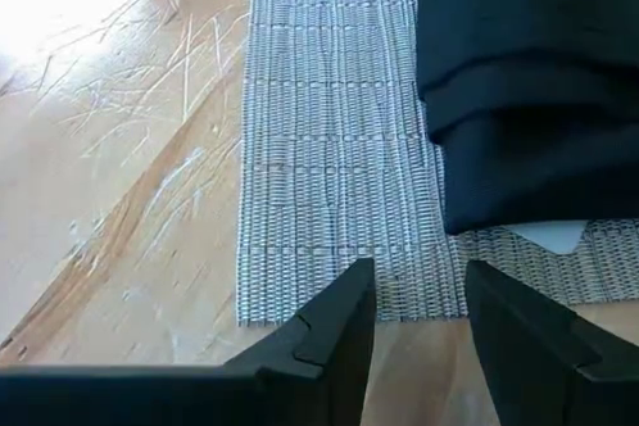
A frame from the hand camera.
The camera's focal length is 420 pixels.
Query: What planar move lines the claw up with the placemat @ <341, 161>, no forward motion?
Result: 2.2 centimeters left / 2.6 centimeters up
Query: Distance of the placemat @ <341, 161> from the lens?
Result: approximately 12.4 centimeters
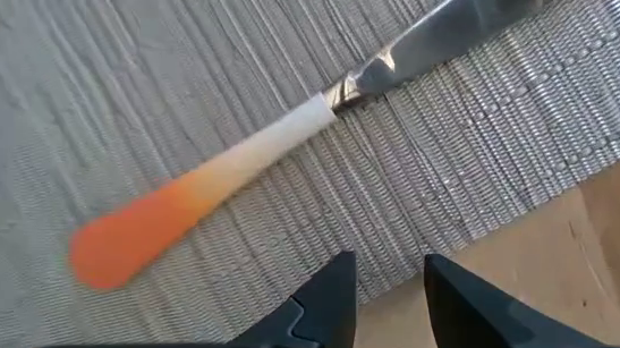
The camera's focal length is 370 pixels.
Query: Distance of the knife @ <117, 244> from the lens?
Result: approximately 12.5 centimeters
